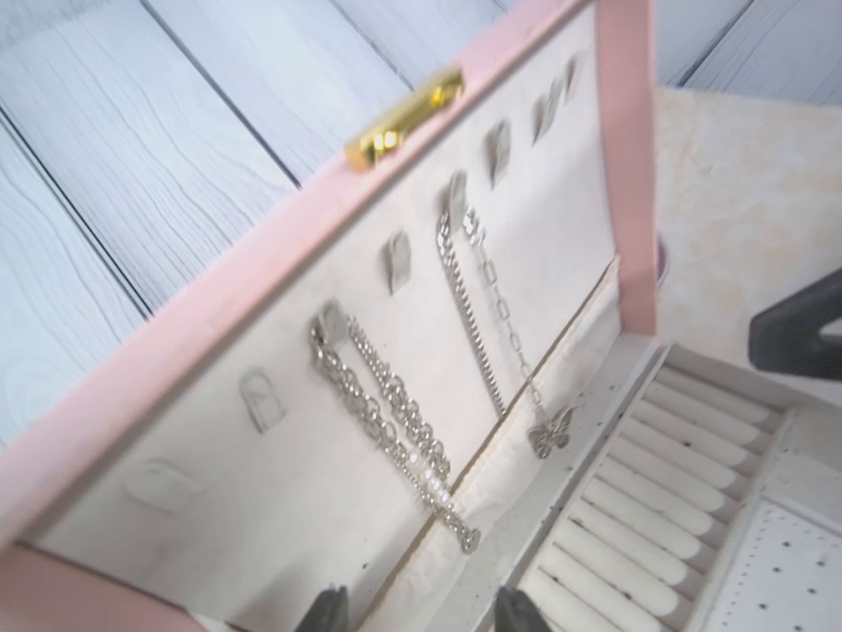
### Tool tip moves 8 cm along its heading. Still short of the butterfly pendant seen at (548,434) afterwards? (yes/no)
yes

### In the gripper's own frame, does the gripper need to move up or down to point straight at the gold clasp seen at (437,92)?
up

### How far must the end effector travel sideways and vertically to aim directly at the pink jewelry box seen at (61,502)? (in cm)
left: 6.4 cm and up: 3.4 cm

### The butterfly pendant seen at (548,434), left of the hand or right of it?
right

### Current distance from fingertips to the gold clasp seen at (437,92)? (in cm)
10.5 cm

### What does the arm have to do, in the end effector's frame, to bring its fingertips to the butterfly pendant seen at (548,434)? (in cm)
right: 7.1 cm, down: 3.0 cm and forward: 10.2 cm

